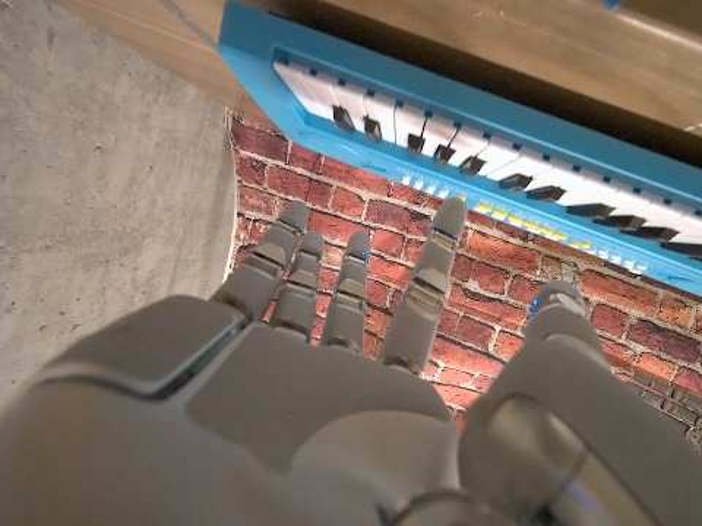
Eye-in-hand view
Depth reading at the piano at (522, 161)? Roughly 16.5 cm.
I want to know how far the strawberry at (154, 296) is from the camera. Not in frame.
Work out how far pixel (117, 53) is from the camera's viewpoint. Roughly 47.8 cm.
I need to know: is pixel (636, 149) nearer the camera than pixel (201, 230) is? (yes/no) Yes.
